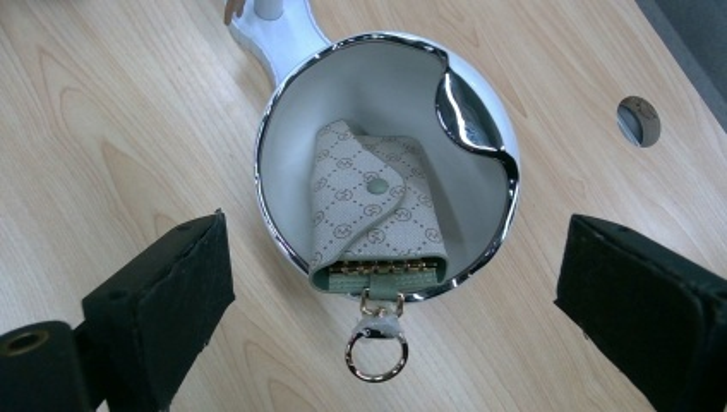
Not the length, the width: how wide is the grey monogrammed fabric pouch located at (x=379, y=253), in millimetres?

Maybe 60 millimetres.

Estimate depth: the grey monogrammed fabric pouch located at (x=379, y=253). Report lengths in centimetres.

Around 16.5 centimetres.

